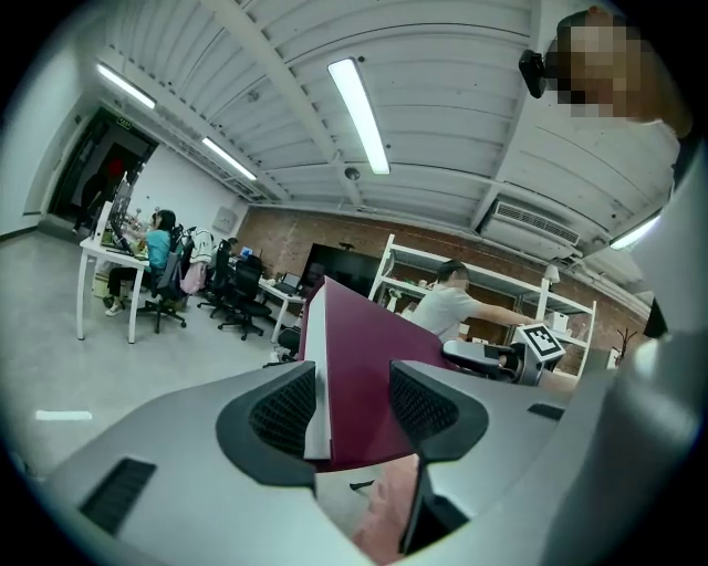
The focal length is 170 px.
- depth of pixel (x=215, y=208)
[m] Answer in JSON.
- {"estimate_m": 3.566}
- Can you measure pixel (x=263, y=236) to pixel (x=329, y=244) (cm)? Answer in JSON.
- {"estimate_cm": 205.2}
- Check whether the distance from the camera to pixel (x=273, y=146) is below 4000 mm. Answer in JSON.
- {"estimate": true}
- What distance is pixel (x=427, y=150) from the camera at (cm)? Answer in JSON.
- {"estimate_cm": 160.3}
